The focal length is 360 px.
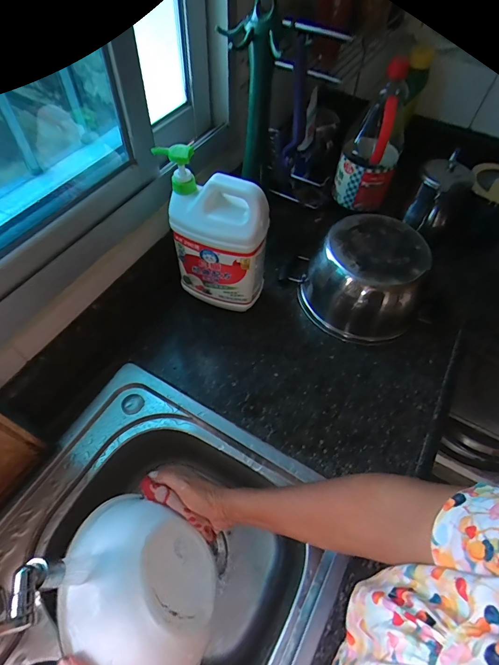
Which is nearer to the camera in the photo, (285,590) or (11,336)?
(11,336)

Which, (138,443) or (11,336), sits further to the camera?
(138,443)

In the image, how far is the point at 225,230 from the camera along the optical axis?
0.515 m

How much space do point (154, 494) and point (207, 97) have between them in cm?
67.3

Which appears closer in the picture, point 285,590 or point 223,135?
point 285,590

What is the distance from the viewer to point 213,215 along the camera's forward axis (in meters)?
0.518

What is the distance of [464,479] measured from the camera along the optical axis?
1.179 meters

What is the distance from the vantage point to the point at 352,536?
34.7cm

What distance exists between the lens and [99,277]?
0.551 metres

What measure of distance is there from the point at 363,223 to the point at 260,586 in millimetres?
624

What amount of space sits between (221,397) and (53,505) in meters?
0.271

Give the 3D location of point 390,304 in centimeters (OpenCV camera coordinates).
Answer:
(25.2, -5.0, 64.2)

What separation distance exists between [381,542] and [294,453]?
20.9 centimetres

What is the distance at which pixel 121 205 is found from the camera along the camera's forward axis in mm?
553

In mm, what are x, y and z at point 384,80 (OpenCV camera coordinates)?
(241, -449, 641)

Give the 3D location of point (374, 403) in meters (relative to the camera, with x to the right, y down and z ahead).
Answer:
(0.196, 0.111, 0.566)

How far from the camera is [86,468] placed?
521 mm

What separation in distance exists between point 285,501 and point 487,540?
0.675ft

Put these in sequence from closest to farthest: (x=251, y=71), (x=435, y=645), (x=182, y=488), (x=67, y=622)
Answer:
(x=435, y=645)
(x=67, y=622)
(x=182, y=488)
(x=251, y=71)

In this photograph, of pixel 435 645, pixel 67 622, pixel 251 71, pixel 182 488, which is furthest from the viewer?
pixel 251 71

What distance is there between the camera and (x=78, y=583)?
353mm

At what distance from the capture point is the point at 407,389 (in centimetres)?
59.3

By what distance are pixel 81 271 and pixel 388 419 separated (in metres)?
0.516
